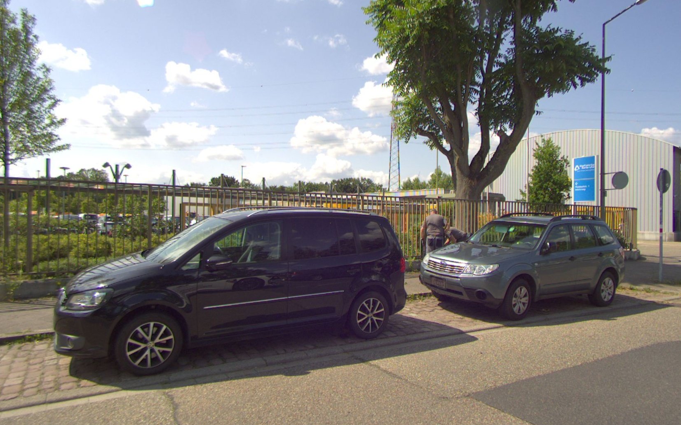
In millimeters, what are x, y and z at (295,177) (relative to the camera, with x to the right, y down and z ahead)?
(-2704, -2013, 24170)

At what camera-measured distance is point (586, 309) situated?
7157 millimetres

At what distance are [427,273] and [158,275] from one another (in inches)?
179

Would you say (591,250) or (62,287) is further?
(591,250)

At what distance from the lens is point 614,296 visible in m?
8.14

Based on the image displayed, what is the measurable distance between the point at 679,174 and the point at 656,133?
6.19 metres

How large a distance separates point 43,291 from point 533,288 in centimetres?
822

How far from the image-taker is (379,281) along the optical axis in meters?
5.58

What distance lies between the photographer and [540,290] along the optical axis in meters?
7.22

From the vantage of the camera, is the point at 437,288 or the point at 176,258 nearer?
the point at 176,258

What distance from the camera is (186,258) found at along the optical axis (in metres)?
4.23

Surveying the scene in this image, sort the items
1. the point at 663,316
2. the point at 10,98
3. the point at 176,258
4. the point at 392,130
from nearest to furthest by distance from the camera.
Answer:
the point at 176,258
the point at 663,316
the point at 10,98
the point at 392,130

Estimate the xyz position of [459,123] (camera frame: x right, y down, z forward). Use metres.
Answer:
(3.79, -2.71, 13.09)

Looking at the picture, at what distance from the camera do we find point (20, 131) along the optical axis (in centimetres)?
770

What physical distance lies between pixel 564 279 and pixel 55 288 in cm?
890

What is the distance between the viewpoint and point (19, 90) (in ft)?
24.6

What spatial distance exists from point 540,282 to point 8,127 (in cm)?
1034

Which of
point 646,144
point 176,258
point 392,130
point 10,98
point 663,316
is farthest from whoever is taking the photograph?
point 646,144

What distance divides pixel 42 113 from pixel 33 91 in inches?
19.7

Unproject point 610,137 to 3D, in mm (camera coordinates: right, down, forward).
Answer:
(22798, -6108, 35284)

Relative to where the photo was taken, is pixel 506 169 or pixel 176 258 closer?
pixel 176 258

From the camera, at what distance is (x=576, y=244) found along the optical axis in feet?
25.2

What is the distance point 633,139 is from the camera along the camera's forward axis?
34.6 metres
